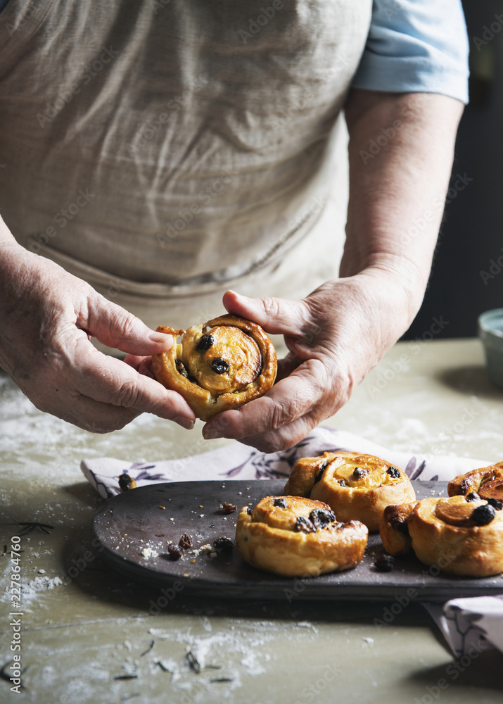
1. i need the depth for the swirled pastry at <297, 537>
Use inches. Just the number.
26.1
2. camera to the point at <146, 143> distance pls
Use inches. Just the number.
36.0
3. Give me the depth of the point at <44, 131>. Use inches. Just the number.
35.2
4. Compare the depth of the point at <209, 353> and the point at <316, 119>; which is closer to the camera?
point at <209, 353>
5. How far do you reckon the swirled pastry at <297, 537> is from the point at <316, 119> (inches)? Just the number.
18.0
